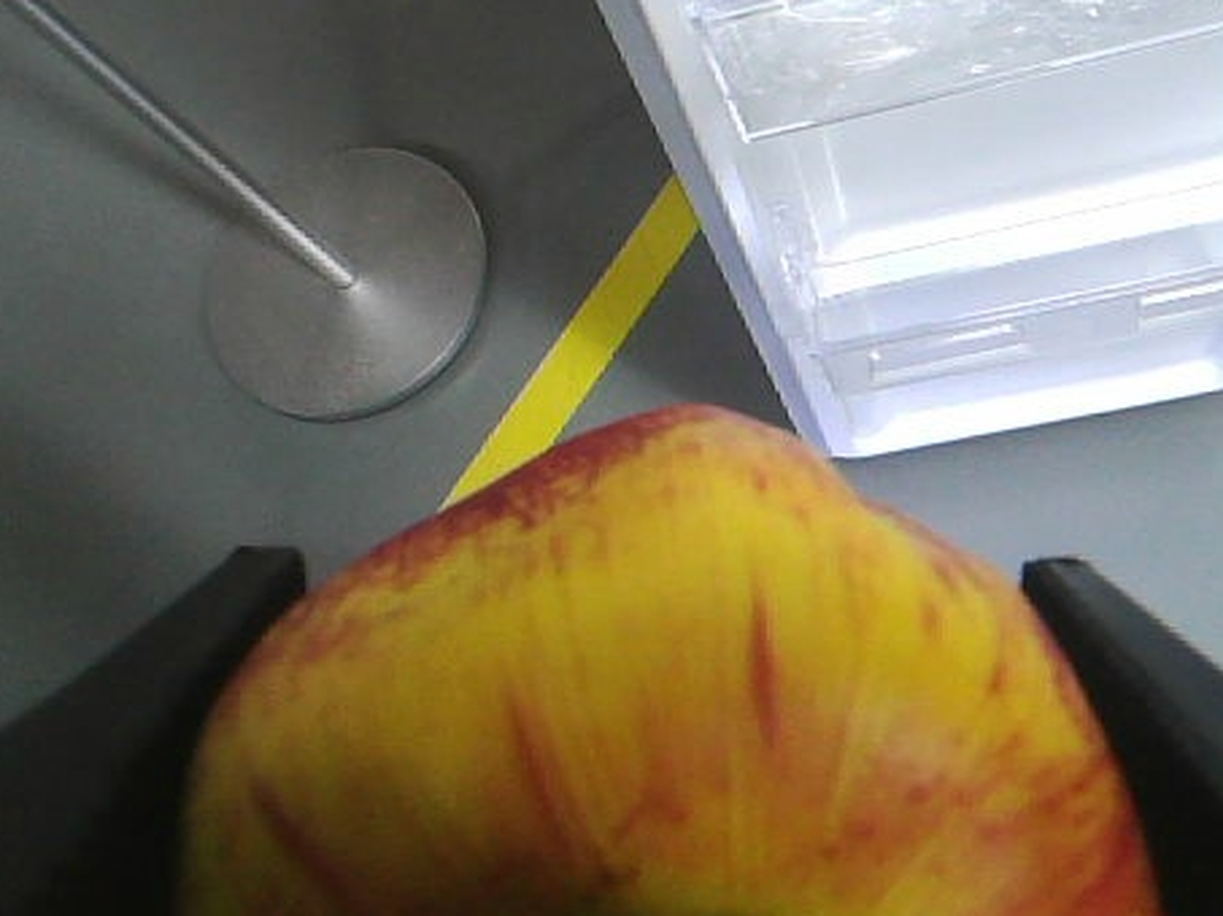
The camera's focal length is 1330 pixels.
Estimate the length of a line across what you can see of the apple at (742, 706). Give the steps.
Real span ≈ 6.0 cm
Endpoints: (217, 706), (1086, 706)
Span in pixels = 1086 - 217 = 869 px
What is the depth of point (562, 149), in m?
1.294
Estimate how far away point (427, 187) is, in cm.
129.2
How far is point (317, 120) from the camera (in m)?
1.387
